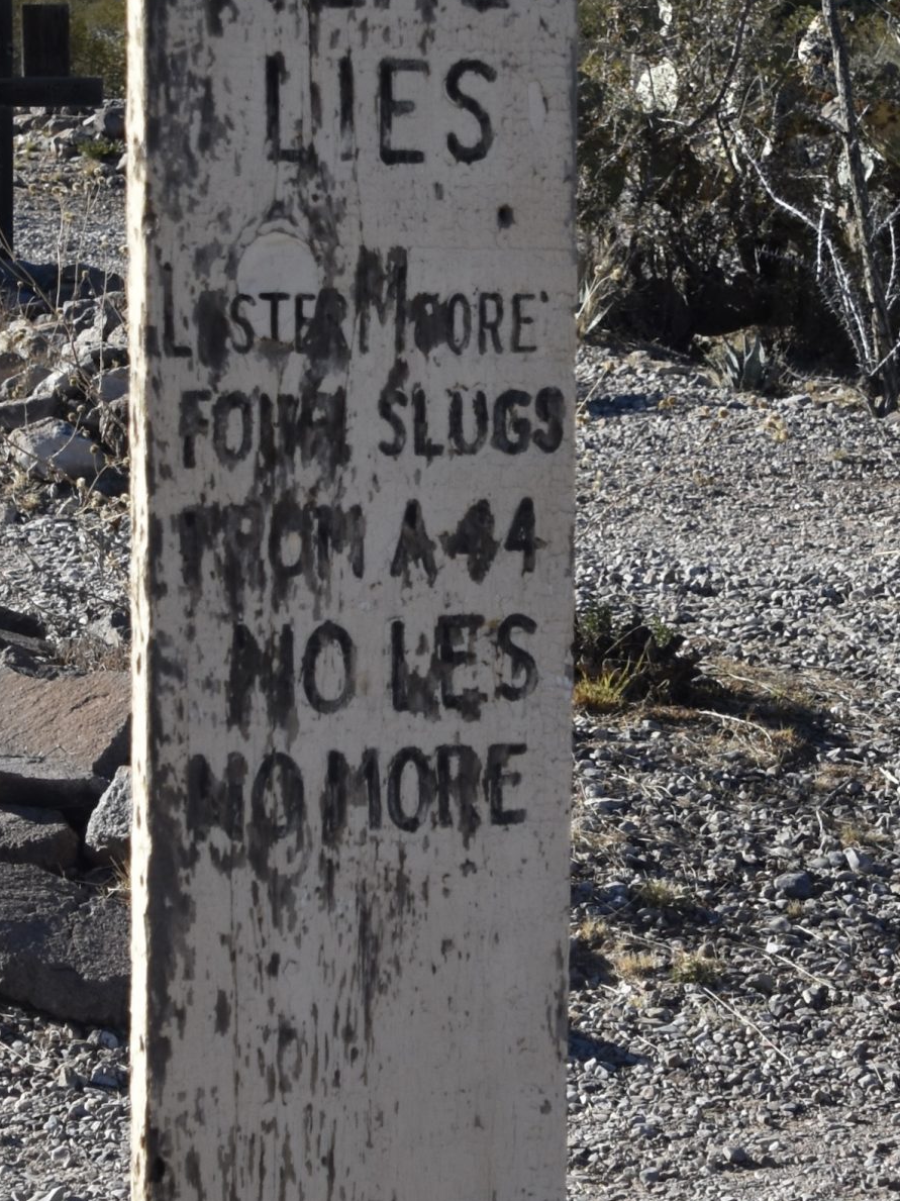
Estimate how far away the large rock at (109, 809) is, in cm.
488.7
